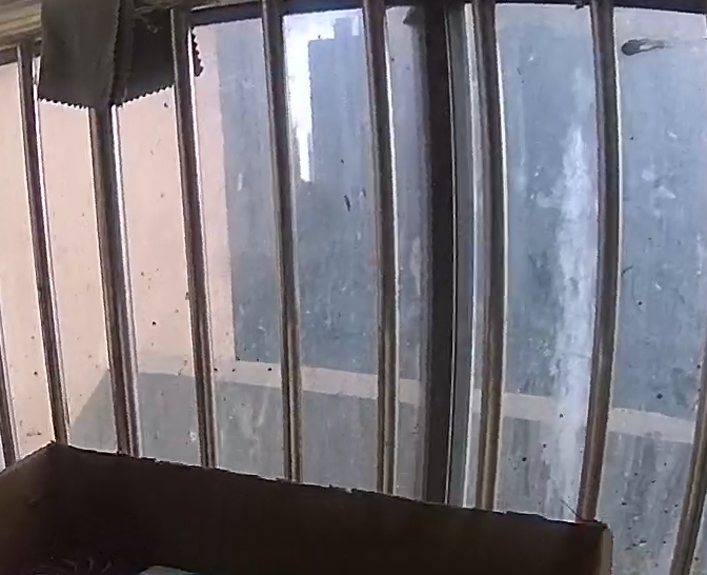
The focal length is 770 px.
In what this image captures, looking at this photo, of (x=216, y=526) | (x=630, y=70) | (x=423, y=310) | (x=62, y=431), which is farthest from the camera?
(x=62, y=431)

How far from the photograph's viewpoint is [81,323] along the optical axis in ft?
3.41

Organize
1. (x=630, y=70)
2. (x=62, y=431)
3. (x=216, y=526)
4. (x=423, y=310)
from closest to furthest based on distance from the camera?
(x=216, y=526) < (x=630, y=70) < (x=423, y=310) < (x=62, y=431)

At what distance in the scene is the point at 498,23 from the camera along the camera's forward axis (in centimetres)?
81.9

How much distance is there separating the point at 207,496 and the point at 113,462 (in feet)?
0.19

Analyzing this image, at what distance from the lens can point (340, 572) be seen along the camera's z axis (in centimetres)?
35.9

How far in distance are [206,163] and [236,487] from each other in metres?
0.64

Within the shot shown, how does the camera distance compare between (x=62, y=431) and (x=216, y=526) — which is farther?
(x=62, y=431)

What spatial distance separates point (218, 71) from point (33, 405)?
57.4 cm

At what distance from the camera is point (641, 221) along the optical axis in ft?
2.71

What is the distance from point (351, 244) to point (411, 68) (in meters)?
0.21

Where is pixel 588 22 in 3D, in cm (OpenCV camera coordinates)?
(25.7, -28.9, 78.7)

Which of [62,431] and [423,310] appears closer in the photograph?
[423,310]

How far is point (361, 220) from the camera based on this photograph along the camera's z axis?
2.961 feet

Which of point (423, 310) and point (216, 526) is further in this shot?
point (423, 310)

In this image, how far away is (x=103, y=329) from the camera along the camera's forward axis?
1.02m

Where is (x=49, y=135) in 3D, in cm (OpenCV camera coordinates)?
(-39.8, -22.0, 100.2)

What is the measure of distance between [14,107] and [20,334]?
33.8 centimetres

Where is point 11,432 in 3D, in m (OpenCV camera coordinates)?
(-0.529, 0.215, 1.121)

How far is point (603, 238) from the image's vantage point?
773 mm

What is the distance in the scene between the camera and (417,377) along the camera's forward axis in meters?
0.92

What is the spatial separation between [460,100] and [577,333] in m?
0.29

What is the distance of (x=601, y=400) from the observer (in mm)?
795
